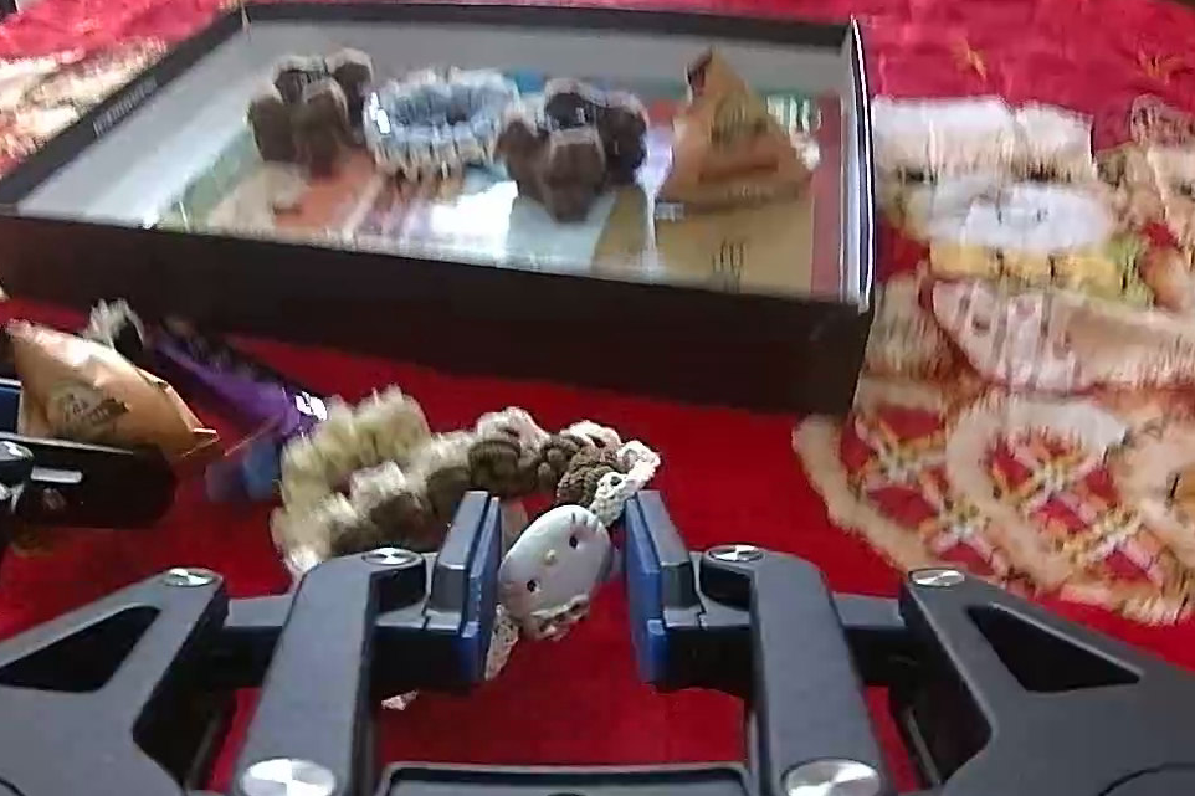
Tell me the coordinates of the brown cone-shaped snack packet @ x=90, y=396 in the camera's frame of reference, where the axes are x right, y down, z forward, in m.

(-0.110, 0.024, 0.193)

With axes x right, y down, z forward, give the vector in m that goes from the camera to the small pale cat-face charm.

(-0.001, 0.039, 0.131)

